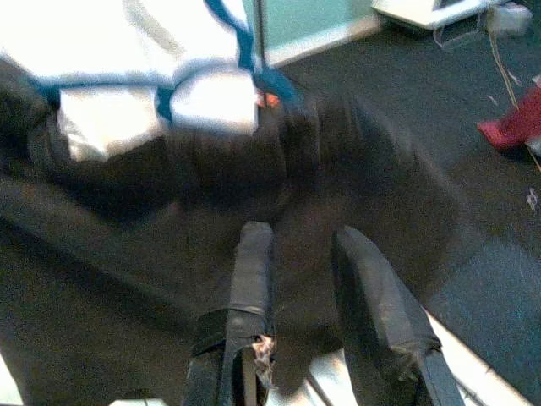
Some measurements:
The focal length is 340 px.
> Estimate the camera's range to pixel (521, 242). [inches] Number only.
36.0
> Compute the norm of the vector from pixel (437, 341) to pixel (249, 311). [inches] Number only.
1.4
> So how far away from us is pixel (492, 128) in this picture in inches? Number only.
47.6
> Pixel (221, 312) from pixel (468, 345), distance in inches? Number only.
34.7
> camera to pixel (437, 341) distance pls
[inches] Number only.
2.6
